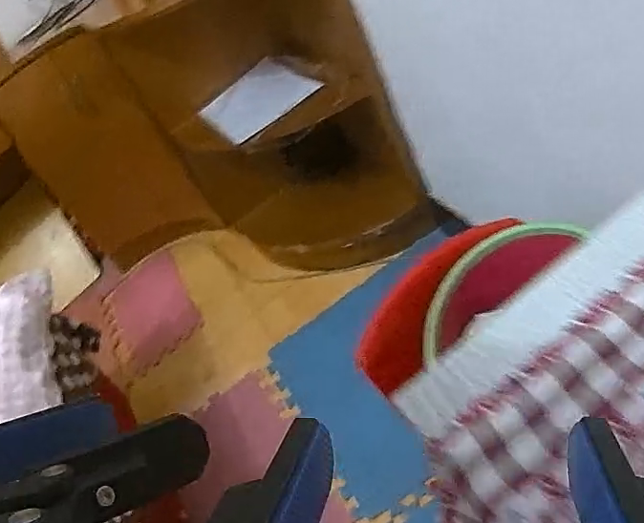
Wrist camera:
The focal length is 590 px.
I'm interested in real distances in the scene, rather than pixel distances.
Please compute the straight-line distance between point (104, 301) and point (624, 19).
70.4 inches.

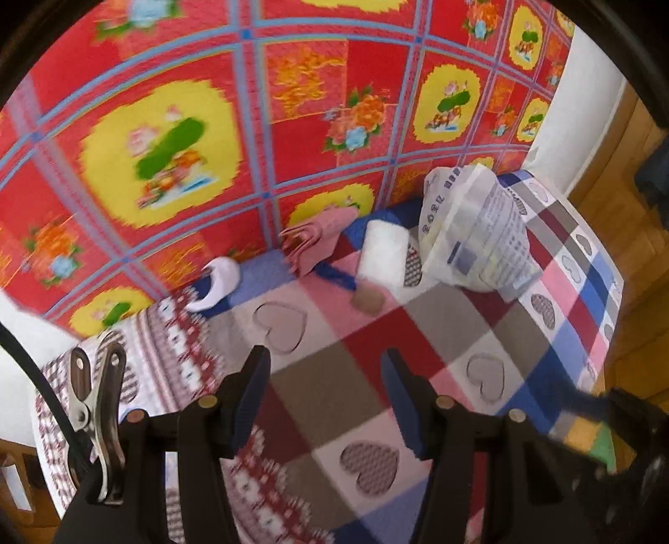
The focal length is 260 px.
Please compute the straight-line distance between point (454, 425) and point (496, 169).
20.3 inches.

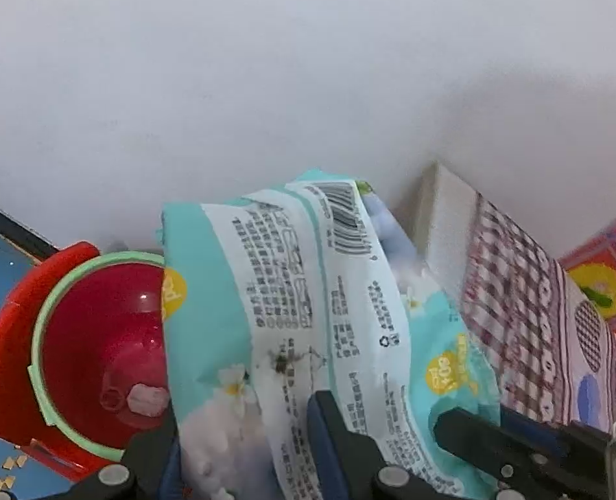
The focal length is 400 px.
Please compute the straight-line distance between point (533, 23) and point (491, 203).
7.3 inches.

